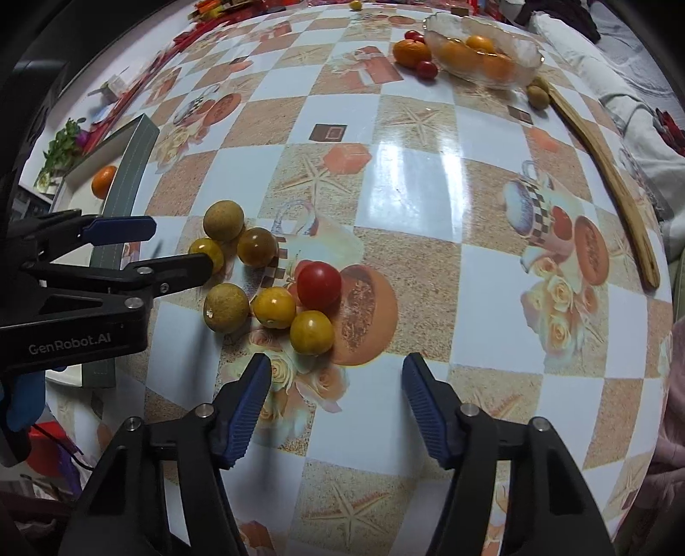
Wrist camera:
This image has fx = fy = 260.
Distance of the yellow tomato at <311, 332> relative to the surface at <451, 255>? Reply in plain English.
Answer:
The estimated distance from the yellow tomato at <311, 332> to the surface at <451, 255> is 3.4 in.
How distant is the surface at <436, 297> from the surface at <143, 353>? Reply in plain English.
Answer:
distance from the surface at <143, 353> to the surface at <436, 297> is roughly 7.9 in
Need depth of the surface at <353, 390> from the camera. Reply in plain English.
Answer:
The estimated depth of the surface at <353, 390> from the camera is 5.0 in.
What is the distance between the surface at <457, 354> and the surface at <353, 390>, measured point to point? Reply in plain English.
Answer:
Measured in 3D, the distance from the surface at <457, 354> to the surface at <353, 390> is 2.2 in.
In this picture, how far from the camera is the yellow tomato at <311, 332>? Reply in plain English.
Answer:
Along the camera's viewing axis, the yellow tomato at <311, 332> is 4.7 in out.
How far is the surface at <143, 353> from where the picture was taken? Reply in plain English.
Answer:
Measured from the camera, the surface at <143, 353> is 6.0 in away.
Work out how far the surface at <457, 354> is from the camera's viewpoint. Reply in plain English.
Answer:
From the look of it, the surface at <457, 354> is 4.8 in from the camera.
